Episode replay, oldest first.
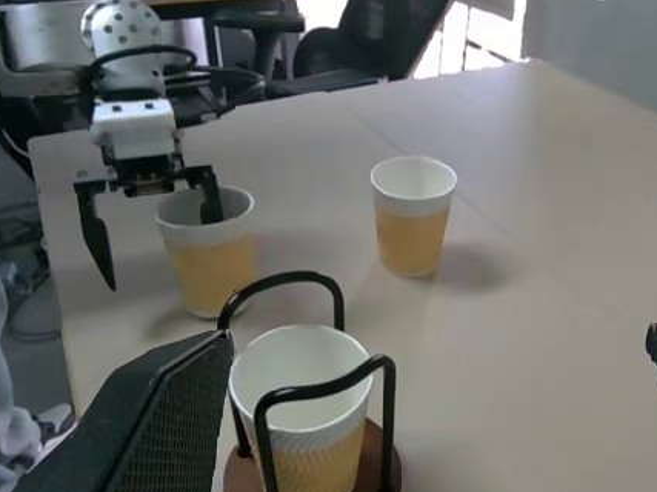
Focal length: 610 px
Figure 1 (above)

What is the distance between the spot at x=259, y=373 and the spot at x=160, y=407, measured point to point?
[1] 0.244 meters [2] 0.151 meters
[1]
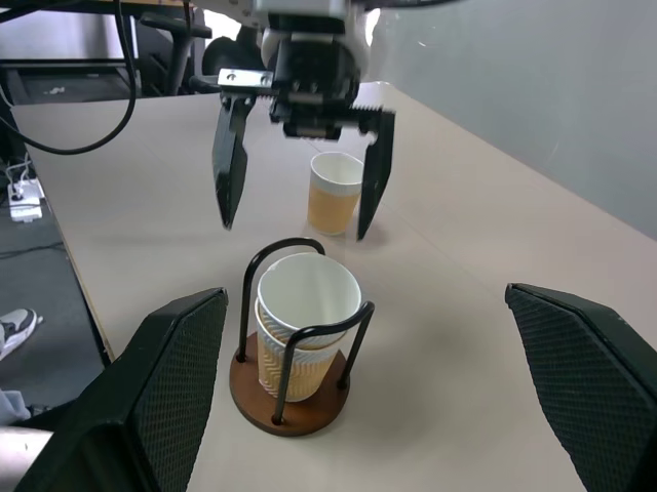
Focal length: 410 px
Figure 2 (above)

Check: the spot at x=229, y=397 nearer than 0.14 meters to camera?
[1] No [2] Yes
[1]
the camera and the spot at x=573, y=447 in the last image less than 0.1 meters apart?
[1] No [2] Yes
[2]
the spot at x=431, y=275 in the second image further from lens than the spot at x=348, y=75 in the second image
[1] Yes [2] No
[1]
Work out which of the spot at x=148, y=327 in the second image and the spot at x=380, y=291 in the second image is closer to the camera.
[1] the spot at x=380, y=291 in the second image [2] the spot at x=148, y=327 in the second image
[2]
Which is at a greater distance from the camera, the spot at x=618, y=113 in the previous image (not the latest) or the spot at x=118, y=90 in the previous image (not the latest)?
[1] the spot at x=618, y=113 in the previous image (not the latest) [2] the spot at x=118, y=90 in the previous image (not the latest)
[1]
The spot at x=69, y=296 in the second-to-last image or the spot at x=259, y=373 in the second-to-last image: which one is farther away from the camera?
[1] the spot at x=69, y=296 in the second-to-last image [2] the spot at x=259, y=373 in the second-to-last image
[1]
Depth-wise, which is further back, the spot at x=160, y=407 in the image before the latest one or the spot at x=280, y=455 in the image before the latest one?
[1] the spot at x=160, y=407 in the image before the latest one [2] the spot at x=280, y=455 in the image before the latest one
[2]
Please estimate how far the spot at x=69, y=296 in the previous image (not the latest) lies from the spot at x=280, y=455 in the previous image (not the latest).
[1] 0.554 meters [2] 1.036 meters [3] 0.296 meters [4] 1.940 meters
[3]
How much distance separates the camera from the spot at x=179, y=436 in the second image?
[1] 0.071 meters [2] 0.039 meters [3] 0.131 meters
[1]
